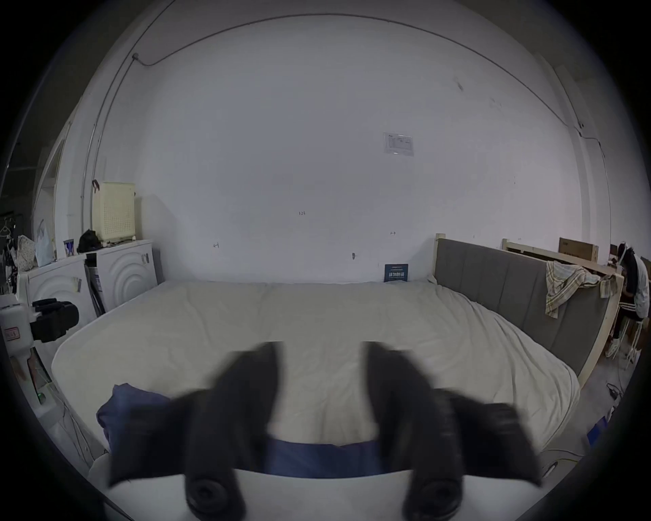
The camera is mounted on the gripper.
point (446, 297) vs point (264, 120) farther ... Point (264, 120).
distance camera to point (474, 235) ... 125.6 cm.
point (377, 152) range from camera ... 114.9 cm.
point (361, 257) z distance from camera ... 128.5 cm.
point (444, 151) range from camera ... 113.4 cm.
point (428, 153) depth from viewpoint ... 114.1 cm.
